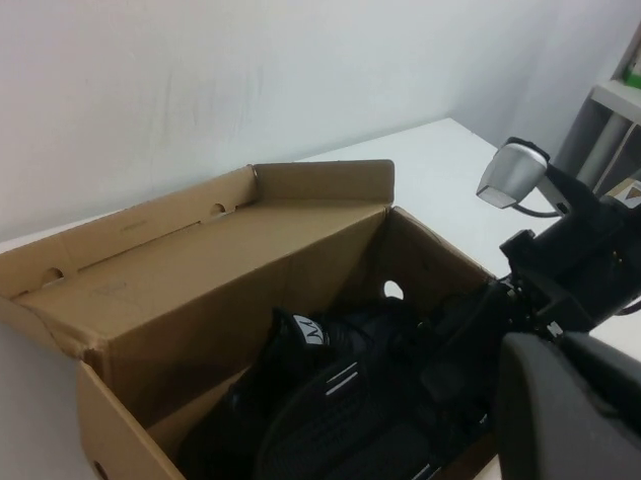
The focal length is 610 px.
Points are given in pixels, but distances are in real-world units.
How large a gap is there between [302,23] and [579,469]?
69.7 centimetres

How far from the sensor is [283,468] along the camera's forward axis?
1.350ft

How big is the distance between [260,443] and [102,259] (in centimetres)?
29.0

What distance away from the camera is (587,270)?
0.335 m

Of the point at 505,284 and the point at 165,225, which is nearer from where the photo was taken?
the point at 505,284

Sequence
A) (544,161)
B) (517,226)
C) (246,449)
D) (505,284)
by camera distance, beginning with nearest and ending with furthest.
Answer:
(544,161)
(505,284)
(246,449)
(517,226)

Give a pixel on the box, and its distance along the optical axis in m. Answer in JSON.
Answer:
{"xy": [199, 302], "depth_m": 0.445}

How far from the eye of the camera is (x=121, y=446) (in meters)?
0.373

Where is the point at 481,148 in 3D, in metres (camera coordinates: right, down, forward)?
(0.254, -0.145, 0.981)

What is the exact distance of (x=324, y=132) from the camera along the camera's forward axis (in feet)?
2.807

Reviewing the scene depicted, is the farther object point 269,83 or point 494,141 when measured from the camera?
point 494,141

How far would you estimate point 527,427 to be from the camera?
3.04 inches

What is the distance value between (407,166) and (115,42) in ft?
1.499

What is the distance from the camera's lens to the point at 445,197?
0.852 metres

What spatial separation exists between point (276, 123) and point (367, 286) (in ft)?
0.886

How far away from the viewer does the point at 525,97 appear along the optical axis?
1.182m

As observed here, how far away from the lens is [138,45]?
0.591 metres

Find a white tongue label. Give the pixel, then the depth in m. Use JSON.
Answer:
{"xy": [311, 331], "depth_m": 0.455}

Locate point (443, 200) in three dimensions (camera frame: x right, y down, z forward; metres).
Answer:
(0.169, -0.055, 0.847)
